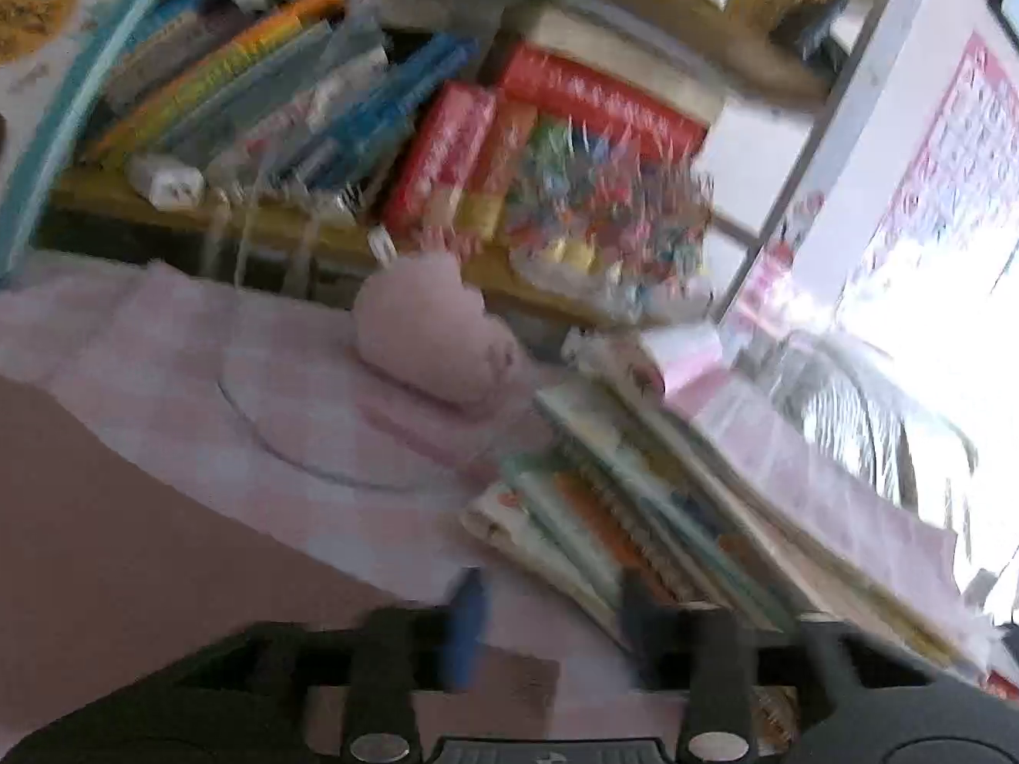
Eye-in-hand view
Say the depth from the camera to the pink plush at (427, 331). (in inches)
roughly 12.6in

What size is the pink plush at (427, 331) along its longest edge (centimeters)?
roughly 10.2cm

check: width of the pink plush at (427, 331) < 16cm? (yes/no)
yes

